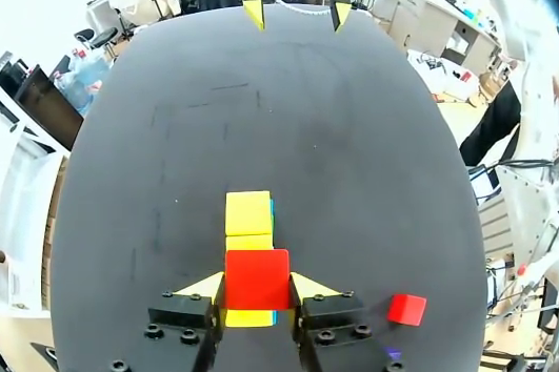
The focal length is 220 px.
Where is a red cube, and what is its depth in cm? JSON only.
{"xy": [257, 277], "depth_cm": 10.1}
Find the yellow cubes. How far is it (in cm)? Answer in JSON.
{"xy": [246, 214], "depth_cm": 14.8}
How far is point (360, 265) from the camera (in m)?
0.212
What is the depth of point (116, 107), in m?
0.326
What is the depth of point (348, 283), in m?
0.206
